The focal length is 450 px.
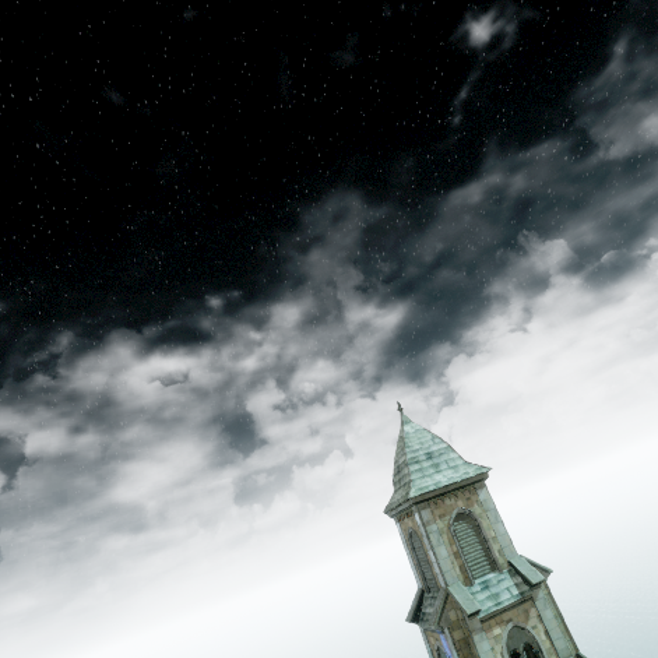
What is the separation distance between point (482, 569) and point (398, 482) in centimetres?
710

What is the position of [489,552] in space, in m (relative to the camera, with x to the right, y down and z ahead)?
(9.44, 14.17, 25.50)

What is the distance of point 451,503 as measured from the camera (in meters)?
26.6

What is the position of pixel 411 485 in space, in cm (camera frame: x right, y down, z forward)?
(512, 1075, 2695)

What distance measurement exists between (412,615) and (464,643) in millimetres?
4422

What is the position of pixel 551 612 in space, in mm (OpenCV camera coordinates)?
(12079, 16386, 23472)

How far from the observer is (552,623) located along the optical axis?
76.1ft

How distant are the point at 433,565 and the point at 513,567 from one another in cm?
450

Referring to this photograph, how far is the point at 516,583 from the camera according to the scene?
2424 cm

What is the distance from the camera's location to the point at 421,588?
1087 inches

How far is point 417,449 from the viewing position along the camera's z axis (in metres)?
29.1

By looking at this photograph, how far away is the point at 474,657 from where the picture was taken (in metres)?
22.5

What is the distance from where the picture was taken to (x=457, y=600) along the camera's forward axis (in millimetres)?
23239

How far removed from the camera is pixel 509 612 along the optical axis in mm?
23250

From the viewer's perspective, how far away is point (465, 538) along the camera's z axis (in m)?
25.7

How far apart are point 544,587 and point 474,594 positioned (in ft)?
14.7
